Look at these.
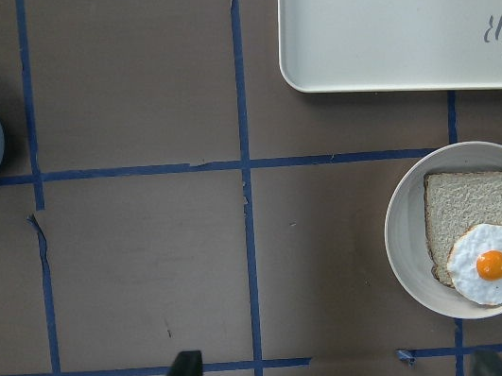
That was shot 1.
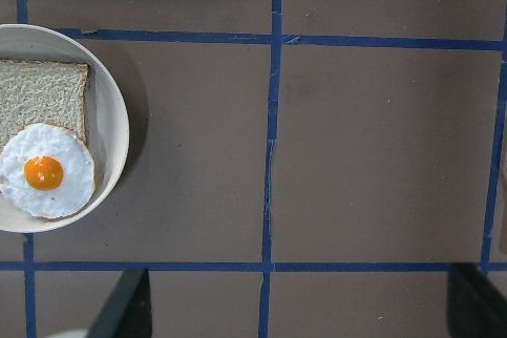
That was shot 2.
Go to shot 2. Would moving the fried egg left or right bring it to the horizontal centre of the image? right
